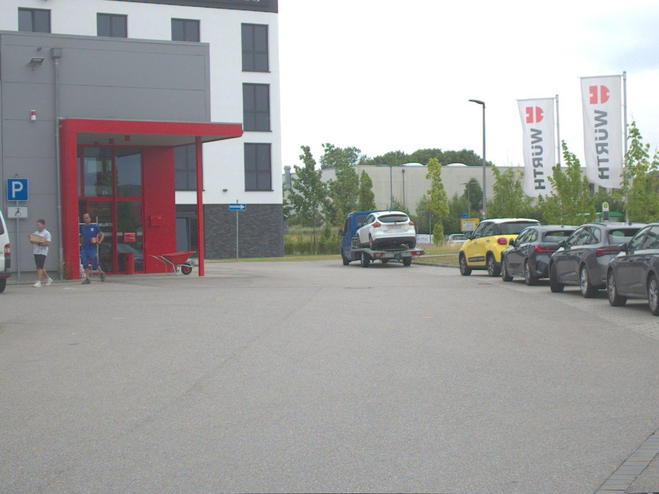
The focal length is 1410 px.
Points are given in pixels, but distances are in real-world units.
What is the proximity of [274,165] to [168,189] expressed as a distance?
3176 centimetres

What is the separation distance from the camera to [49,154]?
1514 inches

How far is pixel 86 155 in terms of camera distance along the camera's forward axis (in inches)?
1508

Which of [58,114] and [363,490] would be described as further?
[58,114]

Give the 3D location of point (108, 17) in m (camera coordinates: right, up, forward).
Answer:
(-11.10, 11.51, 71.06)

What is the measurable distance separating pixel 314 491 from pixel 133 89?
3272cm

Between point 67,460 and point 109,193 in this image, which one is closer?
point 67,460

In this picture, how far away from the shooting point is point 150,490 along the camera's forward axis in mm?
8098

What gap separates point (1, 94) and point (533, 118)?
2506 cm

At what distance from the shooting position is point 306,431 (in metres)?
10.3

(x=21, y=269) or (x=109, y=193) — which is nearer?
(x=21, y=269)

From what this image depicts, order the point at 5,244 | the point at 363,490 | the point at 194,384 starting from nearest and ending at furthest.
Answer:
the point at 363,490, the point at 194,384, the point at 5,244

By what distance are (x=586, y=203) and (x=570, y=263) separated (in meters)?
22.9

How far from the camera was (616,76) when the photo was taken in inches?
1941

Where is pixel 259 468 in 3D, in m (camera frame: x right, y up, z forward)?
(-0.43, -1.35, 8.67)

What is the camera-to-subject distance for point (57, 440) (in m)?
9.98

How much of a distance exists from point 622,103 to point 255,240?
98.2ft

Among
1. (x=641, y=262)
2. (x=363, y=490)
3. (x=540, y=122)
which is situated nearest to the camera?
(x=363, y=490)

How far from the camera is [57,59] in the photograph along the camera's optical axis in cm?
3857

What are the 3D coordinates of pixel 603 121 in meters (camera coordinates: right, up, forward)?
(9.59, 4.36, 49.37)

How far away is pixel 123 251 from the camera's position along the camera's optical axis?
43.8m

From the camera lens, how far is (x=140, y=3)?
71.8 meters

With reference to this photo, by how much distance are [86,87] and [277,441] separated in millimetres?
30349
